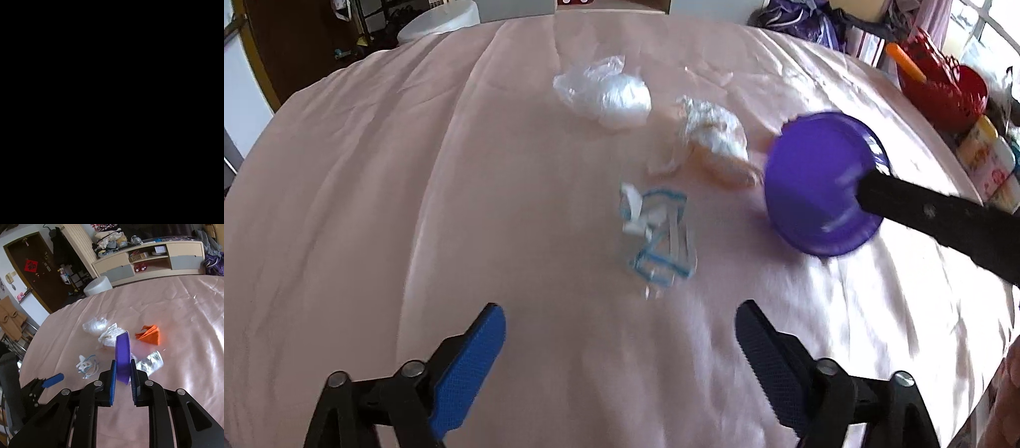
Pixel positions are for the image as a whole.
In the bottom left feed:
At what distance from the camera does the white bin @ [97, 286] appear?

In camera coordinates, the white bin @ [97, 286] has a depth of 105.1 centimetres.

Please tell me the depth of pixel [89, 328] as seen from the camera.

Measured from the camera, pixel [89, 328] is 24.6 centimetres away.

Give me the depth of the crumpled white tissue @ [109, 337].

The distance between the camera and the crumpled white tissue @ [109, 337] comes out to 19.9 centimetres.

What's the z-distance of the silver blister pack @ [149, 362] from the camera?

Looking through the camera, the silver blister pack @ [149, 362] is about 13.6 centimetres away.

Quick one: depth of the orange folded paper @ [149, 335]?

The camera sees the orange folded paper @ [149, 335] at a depth of 16.2 centimetres.

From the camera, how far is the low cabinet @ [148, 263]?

The z-distance from the camera to the low cabinet @ [148, 263] is 118.6 centimetres.

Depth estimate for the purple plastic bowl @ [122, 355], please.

The distance between the camera and the purple plastic bowl @ [122, 355] comes out to 11.3 centimetres.

